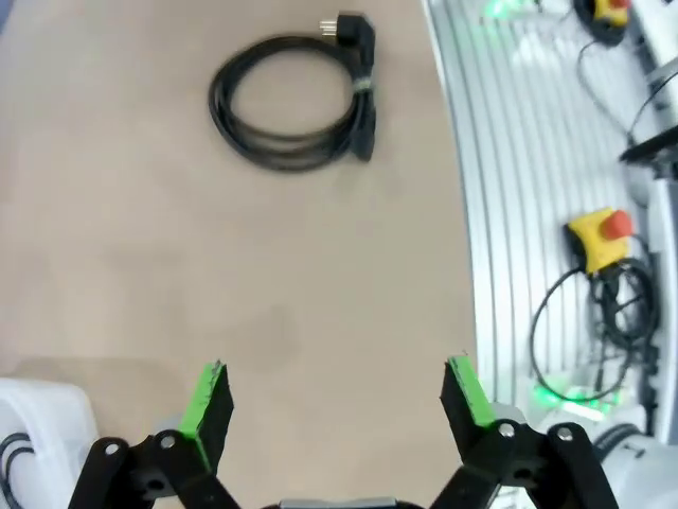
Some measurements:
(1) I'd like to know which is nearer the camera: the chunky plug @ (356,34) or the yellow stop button @ (599,228).
A: the chunky plug B: the yellow stop button
Solution: A
(2) does the surface at (551,358) sit closer to the lens than the surface at (123,422) does
A: Yes B: No
Solution: B
(3) camera to the surface at (543,366) longer than camera to the surface at (243,37)?
A: Yes B: No
Solution: A
(4) What distance is the surface at (208,164) from the camera at?
A: 54.5 centimeters B: 33.6 centimeters
Solution: B
